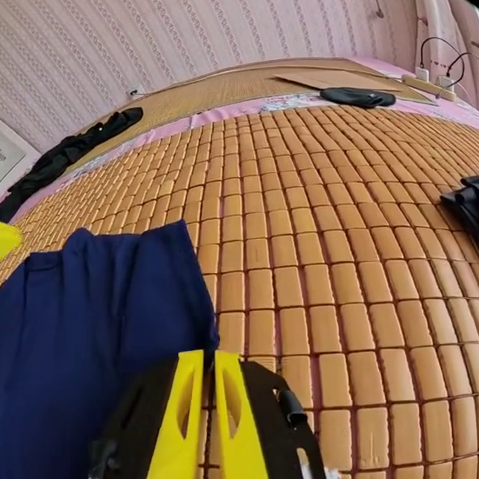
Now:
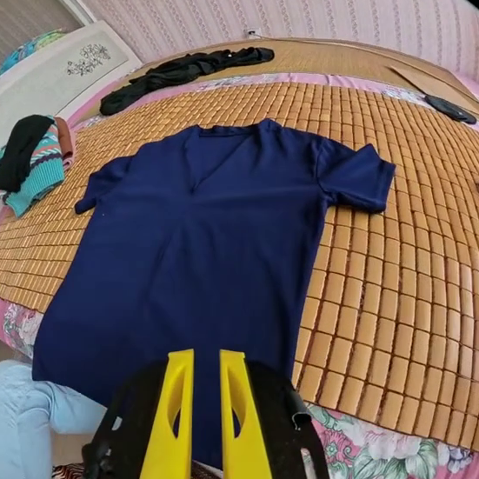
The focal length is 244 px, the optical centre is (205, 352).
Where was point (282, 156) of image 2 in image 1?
[92, 297]
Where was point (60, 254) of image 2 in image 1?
out of view
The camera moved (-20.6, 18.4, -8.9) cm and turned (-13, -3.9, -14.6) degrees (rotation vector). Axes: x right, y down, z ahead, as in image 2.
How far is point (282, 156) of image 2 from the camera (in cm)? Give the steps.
Same point in image 1: (92, 297)
Lens distortion: too large to triangulate
Estimated depth ≈ 31.2 cm
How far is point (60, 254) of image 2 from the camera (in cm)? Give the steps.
Same point in image 1: out of view, so can't triangulate
Estimated depth ≈ 42.3 cm
